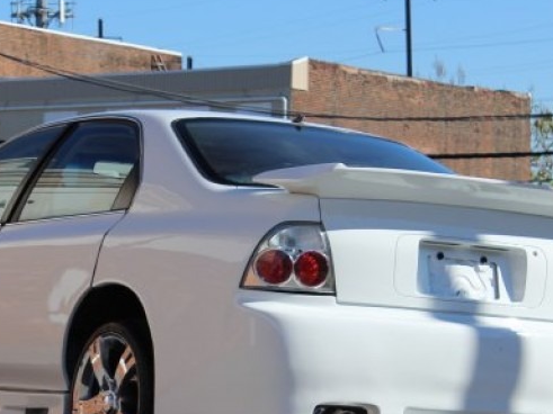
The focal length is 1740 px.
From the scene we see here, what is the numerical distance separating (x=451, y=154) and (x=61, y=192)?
5163 centimetres

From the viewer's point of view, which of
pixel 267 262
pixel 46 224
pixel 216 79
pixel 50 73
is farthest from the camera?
pixel 50 73

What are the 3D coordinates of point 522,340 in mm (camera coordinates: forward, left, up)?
(6785, -947, -516)

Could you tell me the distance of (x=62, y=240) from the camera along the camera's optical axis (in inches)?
291

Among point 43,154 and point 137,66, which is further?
point 137,66

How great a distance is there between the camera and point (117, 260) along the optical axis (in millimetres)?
7027

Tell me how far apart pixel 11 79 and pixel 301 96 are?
29.3 ft

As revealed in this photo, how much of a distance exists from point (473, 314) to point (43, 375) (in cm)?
188

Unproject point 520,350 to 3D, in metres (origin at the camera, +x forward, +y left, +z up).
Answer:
(6.78, -0.94, -0.55)

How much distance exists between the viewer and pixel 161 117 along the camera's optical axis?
7.39 meters

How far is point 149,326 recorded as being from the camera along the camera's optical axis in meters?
6.80

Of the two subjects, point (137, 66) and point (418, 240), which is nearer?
point (418, 240)

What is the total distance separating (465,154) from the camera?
58.1m

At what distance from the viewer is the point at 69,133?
7894 millimetres

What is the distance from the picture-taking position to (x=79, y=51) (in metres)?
61.8

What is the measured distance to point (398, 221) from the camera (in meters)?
6.70

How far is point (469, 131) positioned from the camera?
6051 centimetres

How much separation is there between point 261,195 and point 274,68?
41569mm

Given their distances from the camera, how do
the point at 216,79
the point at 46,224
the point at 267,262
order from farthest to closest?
1. the point at 216,79
2. the point at 46,224
3. the point at 267,262

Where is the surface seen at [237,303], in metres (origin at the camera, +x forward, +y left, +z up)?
(6.43, 0.15, -0.36)

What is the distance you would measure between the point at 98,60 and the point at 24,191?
181 feet

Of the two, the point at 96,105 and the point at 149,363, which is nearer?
the point at 149,363

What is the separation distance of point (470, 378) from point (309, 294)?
714 millimetres
